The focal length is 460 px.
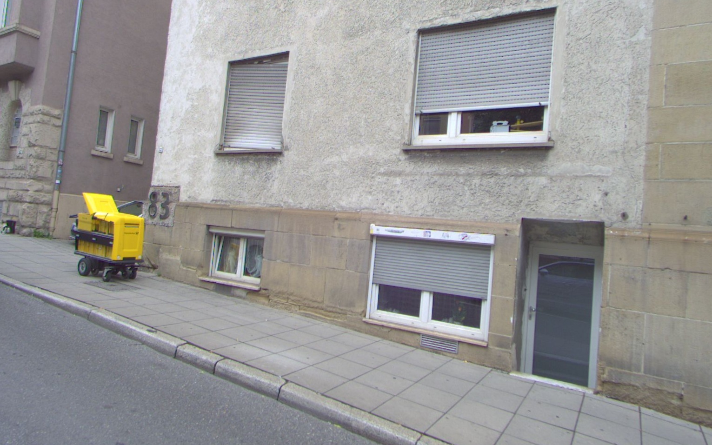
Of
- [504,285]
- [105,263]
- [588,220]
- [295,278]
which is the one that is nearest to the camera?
[588,220]

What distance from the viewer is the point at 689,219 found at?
4.82 m

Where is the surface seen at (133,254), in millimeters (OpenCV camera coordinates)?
(-3998, 545, 8205)

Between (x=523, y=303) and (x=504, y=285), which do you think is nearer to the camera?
(x=504, y=285)

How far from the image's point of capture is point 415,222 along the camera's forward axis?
6.31 meters

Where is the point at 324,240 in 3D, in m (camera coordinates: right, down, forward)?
(-0.48, 0.26, 7.04)

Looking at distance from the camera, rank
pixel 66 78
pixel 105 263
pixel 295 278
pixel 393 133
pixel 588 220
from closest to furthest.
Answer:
pixel 588 220 < pixel 393 133 < pixel 295 278 < pixel 105 263 < pixel 66 78

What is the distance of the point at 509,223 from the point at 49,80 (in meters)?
12.6

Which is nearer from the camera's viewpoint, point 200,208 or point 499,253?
point 499,253

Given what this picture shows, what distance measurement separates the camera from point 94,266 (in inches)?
325

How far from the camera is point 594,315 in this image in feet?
19.2

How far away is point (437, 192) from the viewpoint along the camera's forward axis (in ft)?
20.5

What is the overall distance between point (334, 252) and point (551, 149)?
10.8 ft

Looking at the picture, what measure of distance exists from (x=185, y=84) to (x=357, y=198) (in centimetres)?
473

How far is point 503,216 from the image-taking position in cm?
578

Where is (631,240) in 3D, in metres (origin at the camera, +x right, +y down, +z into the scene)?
(2.99, 0.18, 5.02)

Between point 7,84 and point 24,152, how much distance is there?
2.56m

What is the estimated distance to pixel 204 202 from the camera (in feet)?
28.3

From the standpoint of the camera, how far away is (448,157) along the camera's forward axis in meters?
6.20

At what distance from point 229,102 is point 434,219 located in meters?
4.69

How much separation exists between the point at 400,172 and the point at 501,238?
1.69 m

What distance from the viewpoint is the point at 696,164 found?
15.9ft

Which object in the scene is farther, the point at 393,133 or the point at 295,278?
the point at 295,278
